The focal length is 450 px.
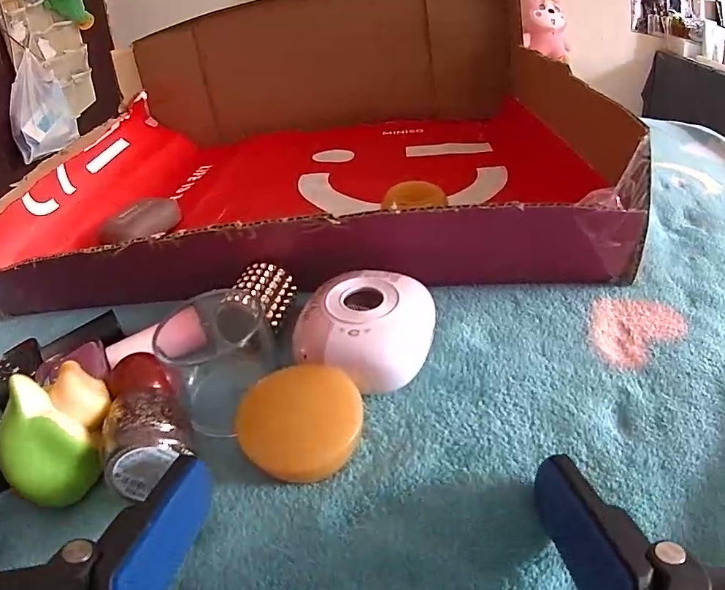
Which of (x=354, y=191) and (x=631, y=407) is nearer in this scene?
(x=631, y=407)

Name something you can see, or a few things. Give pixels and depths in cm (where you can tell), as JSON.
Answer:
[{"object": "glitter jar", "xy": [143, 422], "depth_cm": 11.6}, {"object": "studded cylinder", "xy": [266, 294], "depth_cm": 16.6}, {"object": "orange puck", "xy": [299, 422], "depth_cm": 11.8}, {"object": "teal plush blanket", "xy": [661, 452], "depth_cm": 10.7}, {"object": "clear cup", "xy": [222, 353]}]

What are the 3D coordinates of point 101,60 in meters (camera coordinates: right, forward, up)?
(-0.865, 1.165, 0.807)

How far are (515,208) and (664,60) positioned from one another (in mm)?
1496

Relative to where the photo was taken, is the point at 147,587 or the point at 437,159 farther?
the point at 437,159

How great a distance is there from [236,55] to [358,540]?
0.399 meters

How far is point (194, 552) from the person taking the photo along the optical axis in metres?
0.103

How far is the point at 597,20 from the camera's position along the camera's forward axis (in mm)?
1101

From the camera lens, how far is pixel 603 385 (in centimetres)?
13.3

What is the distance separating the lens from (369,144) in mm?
354

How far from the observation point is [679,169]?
28.7 cm

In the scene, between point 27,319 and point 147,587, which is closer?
point 147,587

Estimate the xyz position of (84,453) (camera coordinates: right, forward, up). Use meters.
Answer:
(-0.085, 0.111, -0.046)

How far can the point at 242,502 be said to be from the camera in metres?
0.116

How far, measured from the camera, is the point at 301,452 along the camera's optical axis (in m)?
0.111

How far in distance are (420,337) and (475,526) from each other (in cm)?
6.1

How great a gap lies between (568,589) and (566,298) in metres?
0.118

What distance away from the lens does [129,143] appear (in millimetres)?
357
